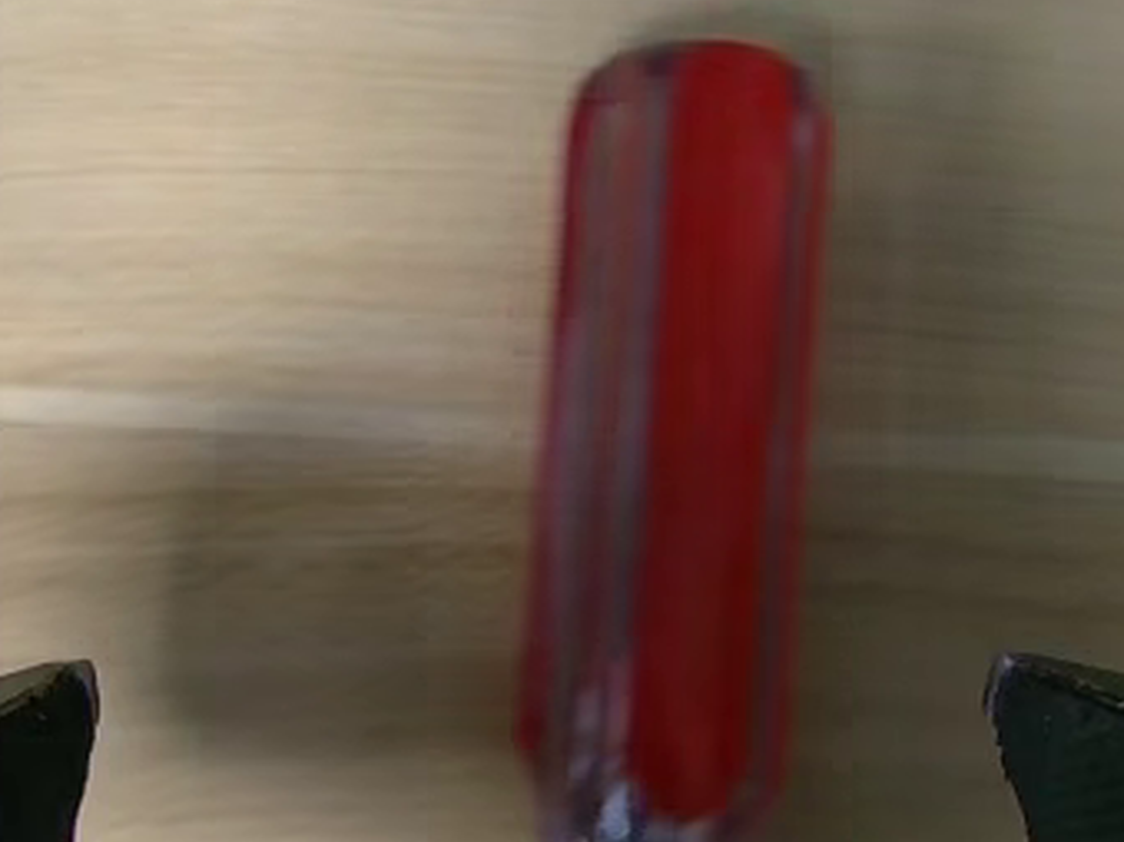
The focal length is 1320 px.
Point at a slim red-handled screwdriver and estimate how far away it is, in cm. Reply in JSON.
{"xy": [668, 551], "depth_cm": 10.1}
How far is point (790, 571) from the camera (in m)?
0.10
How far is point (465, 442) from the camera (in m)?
0.12
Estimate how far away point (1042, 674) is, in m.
0.09
